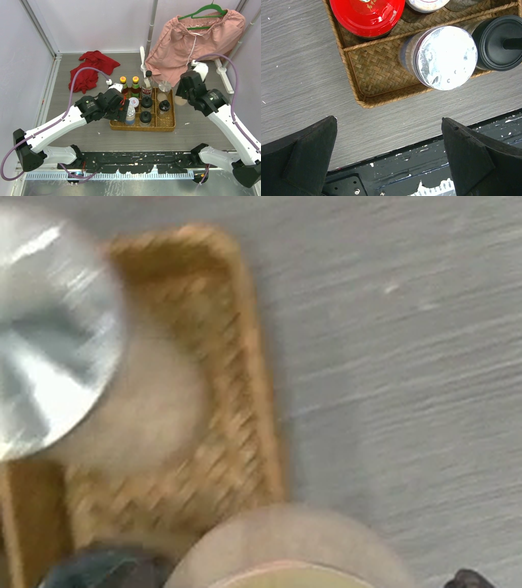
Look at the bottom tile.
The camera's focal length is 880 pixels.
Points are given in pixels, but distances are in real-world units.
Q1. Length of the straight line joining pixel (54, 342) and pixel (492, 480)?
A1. 21.1 centimetres

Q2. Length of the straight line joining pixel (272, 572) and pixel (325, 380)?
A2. 27.4 centimetres

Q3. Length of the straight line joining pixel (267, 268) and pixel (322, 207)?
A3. 3.7 centimetres

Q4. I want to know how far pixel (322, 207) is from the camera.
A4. 40.2 centimetres

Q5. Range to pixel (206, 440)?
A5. 39.1 centimetres

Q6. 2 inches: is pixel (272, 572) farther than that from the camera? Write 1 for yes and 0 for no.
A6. 1

